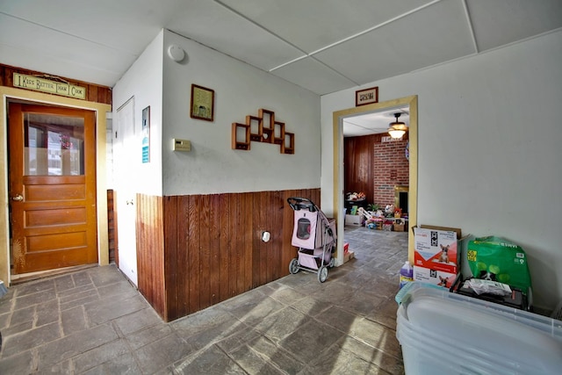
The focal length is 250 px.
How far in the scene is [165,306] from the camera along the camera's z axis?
2.20 m

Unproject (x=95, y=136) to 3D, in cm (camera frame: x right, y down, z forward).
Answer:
(-269, -74, 358)

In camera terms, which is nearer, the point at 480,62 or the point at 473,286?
the point at 473,286

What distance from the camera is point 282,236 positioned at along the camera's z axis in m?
3.26

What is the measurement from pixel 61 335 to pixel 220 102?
2.47m

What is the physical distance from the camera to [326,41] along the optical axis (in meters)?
2.35

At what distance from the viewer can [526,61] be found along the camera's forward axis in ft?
7.63

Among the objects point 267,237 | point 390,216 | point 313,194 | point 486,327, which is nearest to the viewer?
point 486,327

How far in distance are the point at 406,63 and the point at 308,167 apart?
1.73 meters

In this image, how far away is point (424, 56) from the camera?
2.60m

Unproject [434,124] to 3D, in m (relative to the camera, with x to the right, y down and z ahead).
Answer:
(1.76, -0.73, 2.84)

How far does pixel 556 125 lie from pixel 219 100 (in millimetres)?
3136

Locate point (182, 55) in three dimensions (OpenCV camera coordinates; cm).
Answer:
(-90, -120, 224)

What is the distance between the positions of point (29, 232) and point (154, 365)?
2826 millimetres

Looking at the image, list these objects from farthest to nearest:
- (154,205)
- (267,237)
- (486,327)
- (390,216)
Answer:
(390,216), (267,237), (154,205), (486,327)

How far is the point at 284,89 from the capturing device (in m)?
3.28

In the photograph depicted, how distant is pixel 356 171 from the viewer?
25.7 ft

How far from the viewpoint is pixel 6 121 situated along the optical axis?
292cm

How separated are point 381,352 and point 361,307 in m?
0.63

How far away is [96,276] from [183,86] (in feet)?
9.01

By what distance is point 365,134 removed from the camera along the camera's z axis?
7555 millimetres

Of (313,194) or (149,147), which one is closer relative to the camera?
(149,147)

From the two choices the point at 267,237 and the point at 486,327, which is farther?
the point at 267,237
